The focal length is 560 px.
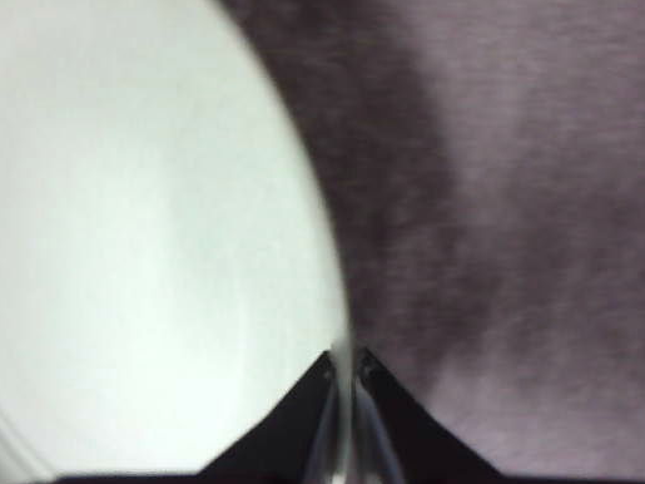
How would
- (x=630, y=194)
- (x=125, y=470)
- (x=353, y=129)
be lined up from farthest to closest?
1. (x=125, y=470)
2. (x=353, y=129)
3. (x=630, y=194)

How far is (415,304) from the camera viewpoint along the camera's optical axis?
136mm

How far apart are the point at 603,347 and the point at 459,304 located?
32mm

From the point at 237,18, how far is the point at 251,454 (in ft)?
0.364

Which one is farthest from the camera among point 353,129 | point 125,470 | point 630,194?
point 125,470

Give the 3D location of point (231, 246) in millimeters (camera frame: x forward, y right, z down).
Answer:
(151, -24, 1)

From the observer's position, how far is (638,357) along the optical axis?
0.385 ft

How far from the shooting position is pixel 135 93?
15.4 cm

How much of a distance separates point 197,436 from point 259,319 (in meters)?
0.041

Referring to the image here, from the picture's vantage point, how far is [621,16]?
0.371ft

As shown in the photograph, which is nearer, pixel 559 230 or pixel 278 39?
pixel 559 230

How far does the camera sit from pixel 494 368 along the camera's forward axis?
5.12 inches

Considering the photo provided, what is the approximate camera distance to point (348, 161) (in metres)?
0.140

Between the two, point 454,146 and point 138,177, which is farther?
point 138,177

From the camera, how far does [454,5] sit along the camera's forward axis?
0.126 meters

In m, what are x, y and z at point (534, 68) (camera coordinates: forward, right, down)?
(0.121, 0.045, -0.037)

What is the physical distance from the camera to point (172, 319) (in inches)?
6.30

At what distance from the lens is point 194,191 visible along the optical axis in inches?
5.99

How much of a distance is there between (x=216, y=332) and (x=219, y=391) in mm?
17

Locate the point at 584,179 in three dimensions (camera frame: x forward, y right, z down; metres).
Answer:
(0.119, 0.056, -0.013)

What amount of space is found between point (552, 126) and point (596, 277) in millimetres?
34

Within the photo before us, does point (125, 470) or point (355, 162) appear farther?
point (125, 470)

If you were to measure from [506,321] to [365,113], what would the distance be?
60 mm
